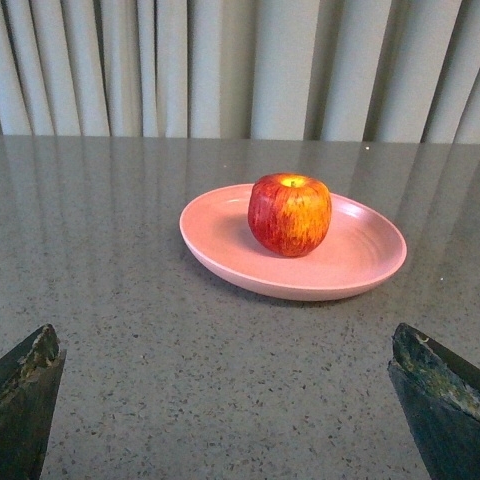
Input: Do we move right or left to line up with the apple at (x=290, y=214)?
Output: Right.
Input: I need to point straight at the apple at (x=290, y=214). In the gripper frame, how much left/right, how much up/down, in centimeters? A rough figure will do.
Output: Right 8 cm / down 7 cm.
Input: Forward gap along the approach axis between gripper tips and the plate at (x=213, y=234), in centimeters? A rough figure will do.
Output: 26 cm.
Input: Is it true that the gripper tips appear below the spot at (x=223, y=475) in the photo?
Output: Nope.
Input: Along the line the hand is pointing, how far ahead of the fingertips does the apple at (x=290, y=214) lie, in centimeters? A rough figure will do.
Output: 21 cm.
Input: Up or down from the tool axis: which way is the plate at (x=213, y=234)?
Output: Down.
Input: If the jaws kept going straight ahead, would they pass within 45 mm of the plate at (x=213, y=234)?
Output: Nope.
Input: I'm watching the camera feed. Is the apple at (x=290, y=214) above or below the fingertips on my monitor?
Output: Above.
